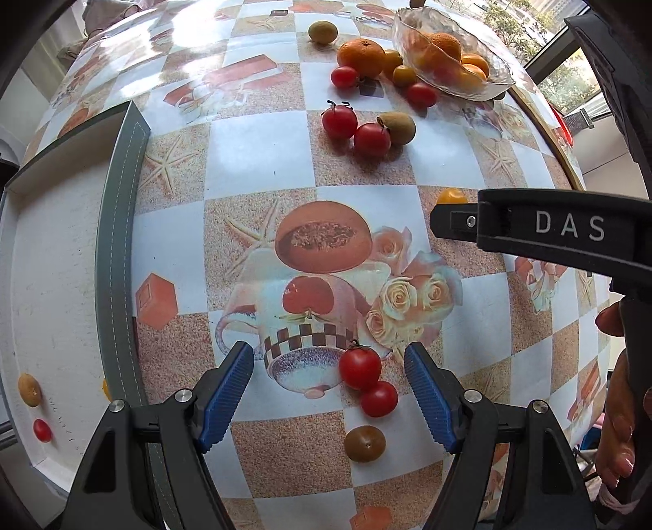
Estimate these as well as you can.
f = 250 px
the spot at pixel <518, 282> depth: 15.3 centimetres.
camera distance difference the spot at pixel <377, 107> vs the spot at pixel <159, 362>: 3.8 centimetres.
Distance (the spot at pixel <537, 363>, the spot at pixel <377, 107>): 24.4 centimetres.
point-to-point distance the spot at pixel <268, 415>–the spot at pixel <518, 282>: 19.5 centimetres.
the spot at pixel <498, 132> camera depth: 17.2 centimetres.
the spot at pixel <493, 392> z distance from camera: 14.1 centimetres.
